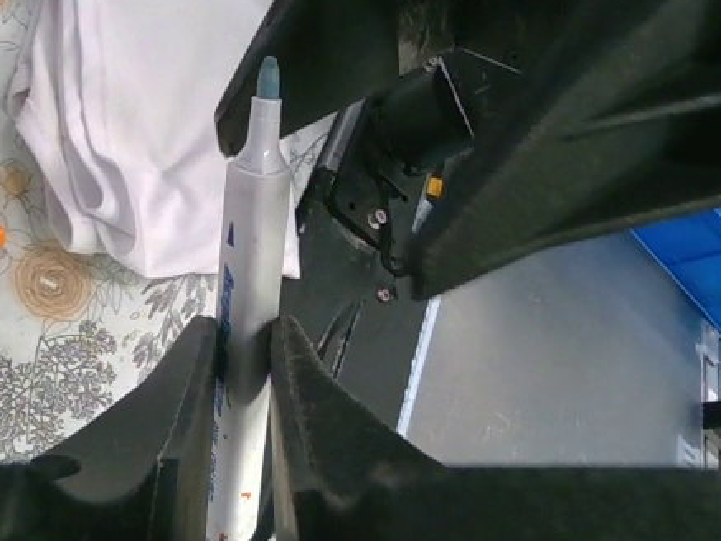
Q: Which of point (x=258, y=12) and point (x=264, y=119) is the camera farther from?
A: point (x=258, y=12)
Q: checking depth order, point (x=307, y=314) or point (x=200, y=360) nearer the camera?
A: point (x=200, y=360)
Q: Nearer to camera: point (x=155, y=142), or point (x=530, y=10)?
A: point (x=530, y=10)
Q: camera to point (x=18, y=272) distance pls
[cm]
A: 32.5 centimeters
